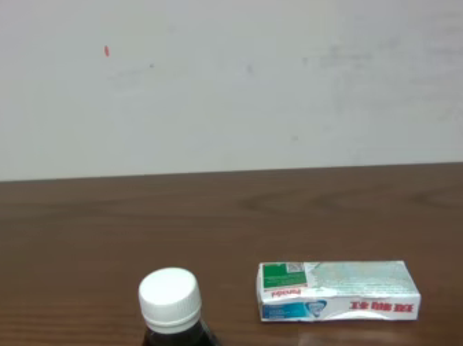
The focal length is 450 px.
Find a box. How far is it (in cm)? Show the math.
Location: (329, 291)
Endpoints: (257, 291), (416, 291)
Apparent span = 416 - 257 = 159 px
Real span ≈ 11.9 cm
Depth = focal length * real span / apparent span = 450 * 11.9 / 159 = 33.7 cm
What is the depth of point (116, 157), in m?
0.609
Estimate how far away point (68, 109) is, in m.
0.575
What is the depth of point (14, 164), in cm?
62.4
